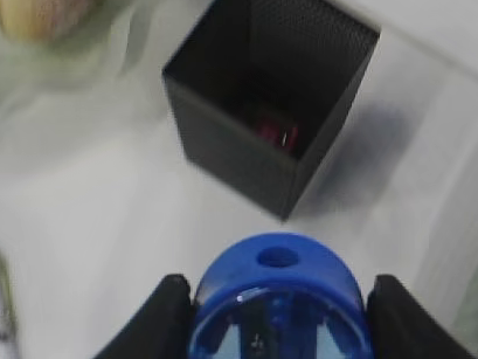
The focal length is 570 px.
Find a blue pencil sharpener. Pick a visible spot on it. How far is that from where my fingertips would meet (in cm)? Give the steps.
Where the fingertips would meet: pixel (276, 290), depth: about 12.1 cm
Blue pencil sharpener: pixel (281, 351), depth: about 10.5 cm
Ahead = object depth - fingertip depth = 10.5 - 12.1 = -1.6 cm
Right of the fingertips: about 0.1 cm
Down from the fingertips: about 0.8 cm
Straight-line distance = sqrt(ahead^2 + right^2 + down^2) = sqrt((-1.6)^2 + 0.1^2 + 0.8^2) = 1.8 cm
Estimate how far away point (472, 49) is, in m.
0.379
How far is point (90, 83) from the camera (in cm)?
32.1
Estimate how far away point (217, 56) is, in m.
0.294
